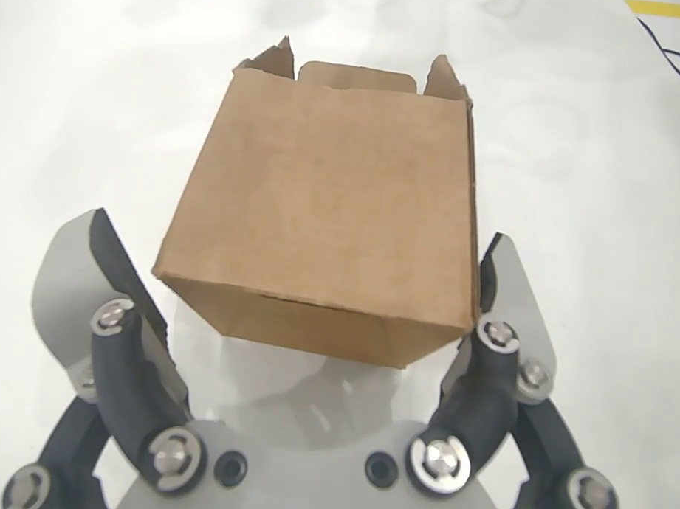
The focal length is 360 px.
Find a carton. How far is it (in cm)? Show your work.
Location: (334, 209)
Edges: (185, 186), (476, 219)
Size in pixels = √((476 - 185)² + (219 - 186)²) = 293 px
Real size ≈ 8.5 cm
Depth = focal length × real size / size in pixels = 360 × 8.5 / 293 = 10.4 cm
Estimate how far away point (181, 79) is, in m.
0.246
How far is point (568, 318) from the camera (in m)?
0.165
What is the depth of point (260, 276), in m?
0.092
